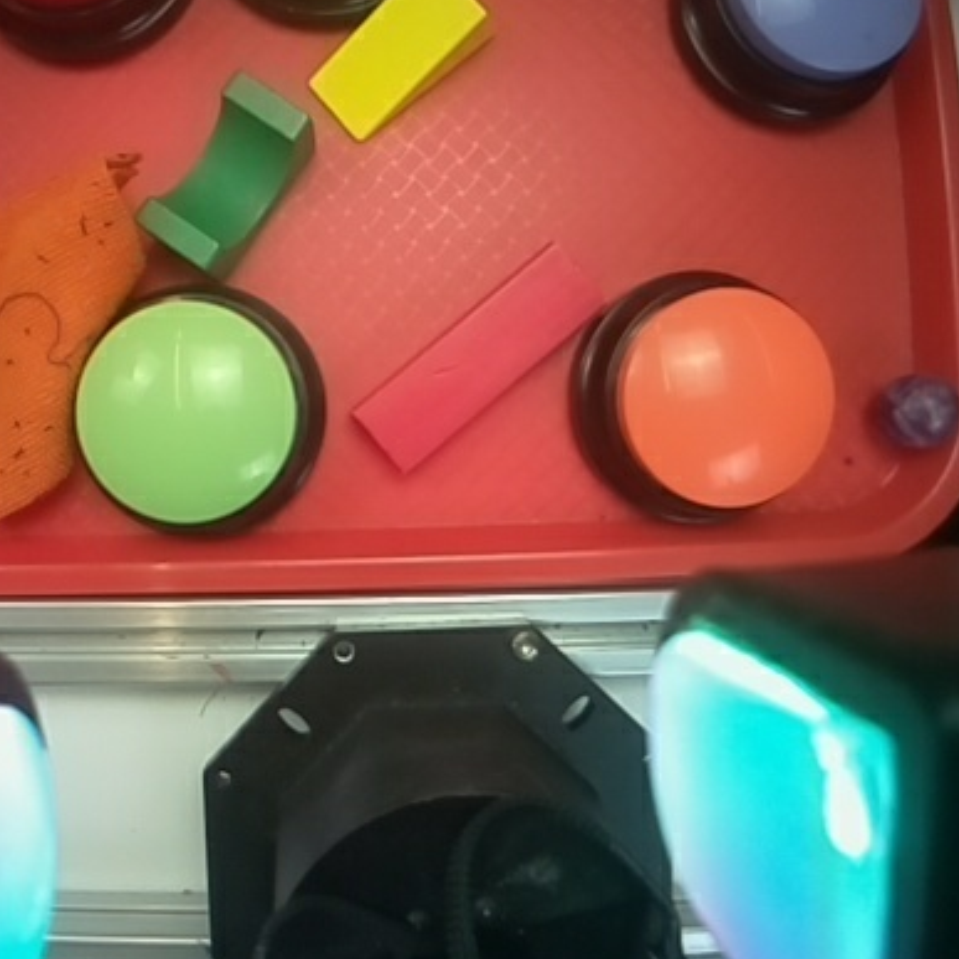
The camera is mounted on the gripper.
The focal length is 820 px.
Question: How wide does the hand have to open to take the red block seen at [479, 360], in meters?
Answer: 0.028 m

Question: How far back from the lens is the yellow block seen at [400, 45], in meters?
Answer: 0.279 m

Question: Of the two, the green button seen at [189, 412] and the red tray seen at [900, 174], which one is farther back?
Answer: The red tray

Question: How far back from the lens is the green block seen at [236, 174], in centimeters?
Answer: 27.9 cm

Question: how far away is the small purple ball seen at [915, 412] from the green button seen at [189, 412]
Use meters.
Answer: 0.247 m

